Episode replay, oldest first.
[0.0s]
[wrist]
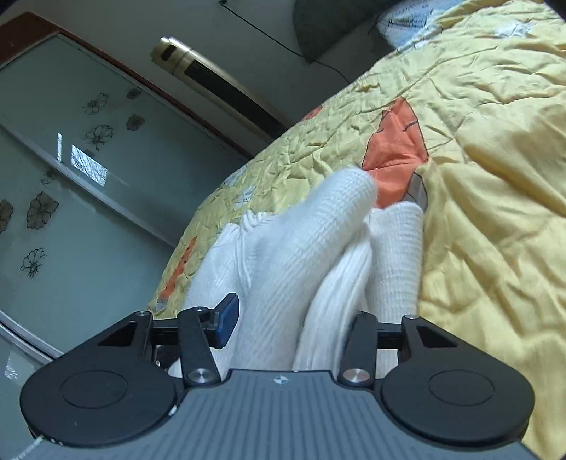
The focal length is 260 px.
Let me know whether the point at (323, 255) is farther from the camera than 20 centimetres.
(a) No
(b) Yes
(a)

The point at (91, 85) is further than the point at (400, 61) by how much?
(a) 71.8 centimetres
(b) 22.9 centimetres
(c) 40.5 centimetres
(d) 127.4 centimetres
(a)

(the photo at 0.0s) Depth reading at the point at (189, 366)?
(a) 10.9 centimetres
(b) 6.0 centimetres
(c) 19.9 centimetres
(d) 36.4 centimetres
(b)

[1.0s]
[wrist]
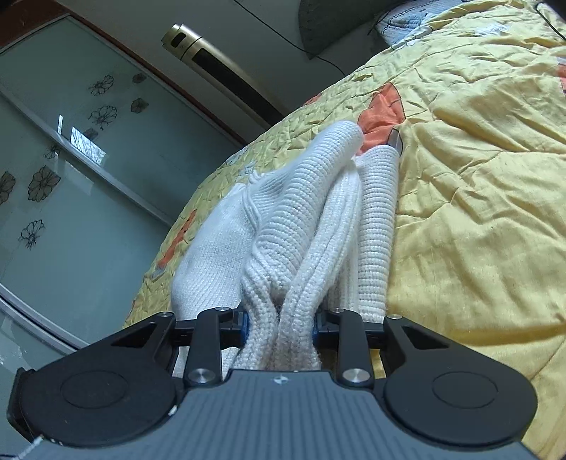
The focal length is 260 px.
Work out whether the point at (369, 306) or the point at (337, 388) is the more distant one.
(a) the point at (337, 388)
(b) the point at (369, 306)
(b)

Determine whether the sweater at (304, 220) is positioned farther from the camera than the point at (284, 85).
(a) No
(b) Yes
(a)

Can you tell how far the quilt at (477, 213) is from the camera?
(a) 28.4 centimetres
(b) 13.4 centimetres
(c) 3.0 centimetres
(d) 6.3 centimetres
(b)

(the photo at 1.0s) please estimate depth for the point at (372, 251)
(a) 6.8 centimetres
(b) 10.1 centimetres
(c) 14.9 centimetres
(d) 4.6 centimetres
(c)

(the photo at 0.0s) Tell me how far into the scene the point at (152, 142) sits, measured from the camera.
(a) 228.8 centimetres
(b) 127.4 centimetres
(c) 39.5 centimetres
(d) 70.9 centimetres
(b)

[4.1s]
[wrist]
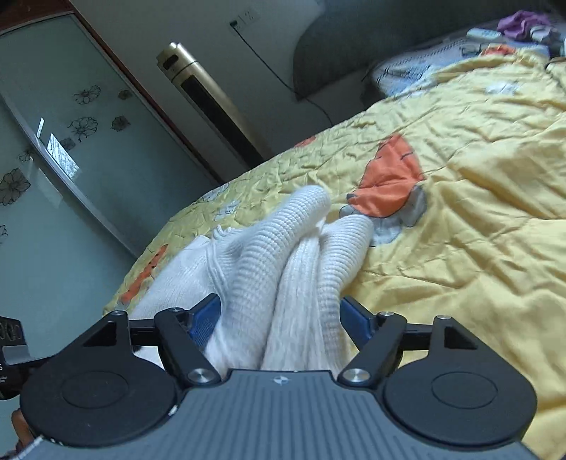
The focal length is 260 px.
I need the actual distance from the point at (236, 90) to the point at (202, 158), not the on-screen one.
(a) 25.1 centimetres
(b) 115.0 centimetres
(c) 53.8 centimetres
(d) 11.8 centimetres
(c)

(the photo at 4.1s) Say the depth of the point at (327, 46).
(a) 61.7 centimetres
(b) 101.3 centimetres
(b)

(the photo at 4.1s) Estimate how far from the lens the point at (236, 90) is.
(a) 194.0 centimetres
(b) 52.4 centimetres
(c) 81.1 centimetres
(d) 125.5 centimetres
(d)

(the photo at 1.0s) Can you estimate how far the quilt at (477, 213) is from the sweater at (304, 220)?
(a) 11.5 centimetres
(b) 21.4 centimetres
(a)

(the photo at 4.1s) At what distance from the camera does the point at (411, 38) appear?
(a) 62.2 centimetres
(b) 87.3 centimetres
(b)

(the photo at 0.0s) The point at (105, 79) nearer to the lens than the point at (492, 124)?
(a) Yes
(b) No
(b)

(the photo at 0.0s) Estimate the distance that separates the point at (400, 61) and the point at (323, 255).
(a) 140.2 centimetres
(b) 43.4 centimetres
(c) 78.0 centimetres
(b)

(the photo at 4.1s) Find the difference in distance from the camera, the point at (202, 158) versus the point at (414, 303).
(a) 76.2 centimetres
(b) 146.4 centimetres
(b)

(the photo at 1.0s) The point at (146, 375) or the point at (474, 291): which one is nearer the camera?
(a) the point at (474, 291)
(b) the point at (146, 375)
(b)

